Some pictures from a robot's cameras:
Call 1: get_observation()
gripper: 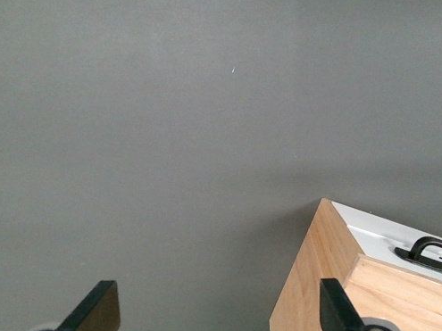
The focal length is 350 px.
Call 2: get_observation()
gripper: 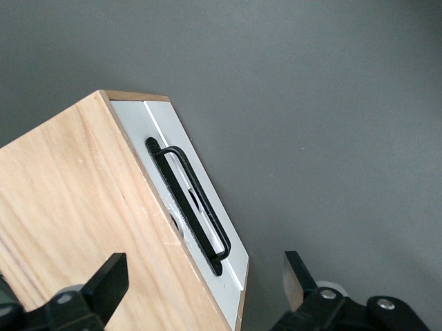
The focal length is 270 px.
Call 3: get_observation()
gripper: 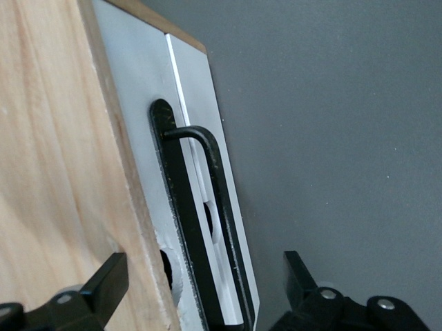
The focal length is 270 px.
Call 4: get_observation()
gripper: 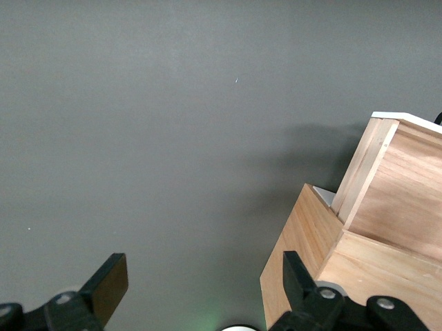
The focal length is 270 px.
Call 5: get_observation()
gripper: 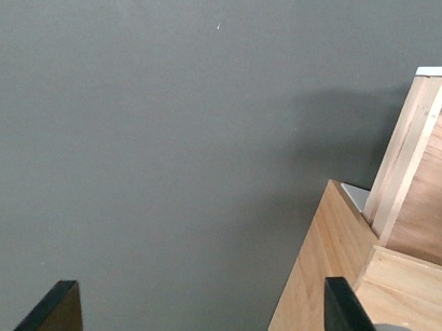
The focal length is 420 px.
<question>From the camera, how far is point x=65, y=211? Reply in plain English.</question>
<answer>The range from the camera to point x=65, y=211 is 617 mm.</answer>
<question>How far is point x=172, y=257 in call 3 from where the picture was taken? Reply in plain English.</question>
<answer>The distance between the lens and point x=172, y=257 in call 3 is 167 mm.</answer>
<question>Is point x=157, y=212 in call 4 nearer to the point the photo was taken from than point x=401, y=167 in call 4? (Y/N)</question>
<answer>N</answer>
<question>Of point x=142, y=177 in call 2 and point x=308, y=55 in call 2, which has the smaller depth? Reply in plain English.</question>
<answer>Looking at point x=142, y=177 in call 2 and point x=308, y=55 in call 2, the camera sits closer to point x=142, y=177 in call 2.</answer>
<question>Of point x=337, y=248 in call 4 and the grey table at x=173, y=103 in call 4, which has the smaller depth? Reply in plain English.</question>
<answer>Comparing how far point x=337, y=248 in call 4 and the grey table at x=173, y=103 in call 4 are from the camera, the nearer is point x=337, y=248 in call 4.</answer>
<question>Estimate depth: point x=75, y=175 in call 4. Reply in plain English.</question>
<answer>Relative to the camera, point x=75, y=175 in call 4 sits at a depth of 586 mm.</answer>
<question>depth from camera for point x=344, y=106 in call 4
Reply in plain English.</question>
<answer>The distance from the camera to point x=344, y=106 in call 4 is 520 mm.</answer>
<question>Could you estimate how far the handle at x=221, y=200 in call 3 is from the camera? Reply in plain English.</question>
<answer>From the lens, the handle at x=221, y=200 in call 3 is about 176 mm away.</answer>
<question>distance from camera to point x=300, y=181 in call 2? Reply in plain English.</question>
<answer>Along the camera's viewing axis, point x=300, y=181 in call 2 is 481 mm out.</answer>
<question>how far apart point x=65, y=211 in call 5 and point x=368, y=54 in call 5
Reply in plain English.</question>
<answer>The distance of point x=65, y=211 in call 5 from point x=368, y=54 in call 5 is about 475 mm.</answer>
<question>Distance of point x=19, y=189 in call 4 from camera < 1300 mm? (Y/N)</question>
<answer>Y</answer>
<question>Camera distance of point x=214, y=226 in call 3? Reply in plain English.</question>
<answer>Point x=214, y=226 in call 3 sits 242 mm from the camera.</answer>
